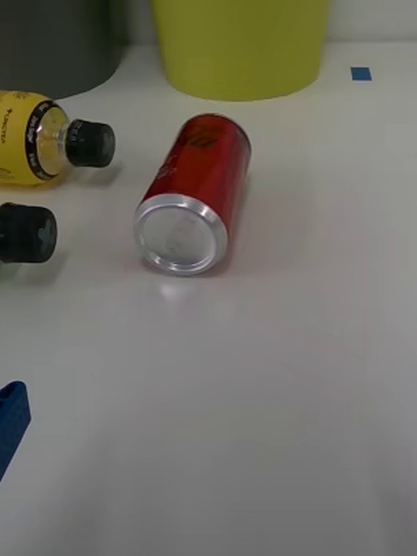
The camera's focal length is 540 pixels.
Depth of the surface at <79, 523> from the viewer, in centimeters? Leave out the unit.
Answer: 20.4
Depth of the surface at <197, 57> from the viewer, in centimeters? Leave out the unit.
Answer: 46.7
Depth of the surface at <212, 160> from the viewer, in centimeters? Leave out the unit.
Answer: 29.7
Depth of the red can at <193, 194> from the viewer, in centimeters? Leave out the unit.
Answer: 27.3
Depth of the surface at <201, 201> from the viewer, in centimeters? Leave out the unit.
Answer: 27.1
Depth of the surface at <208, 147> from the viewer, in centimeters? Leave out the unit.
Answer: 30.6
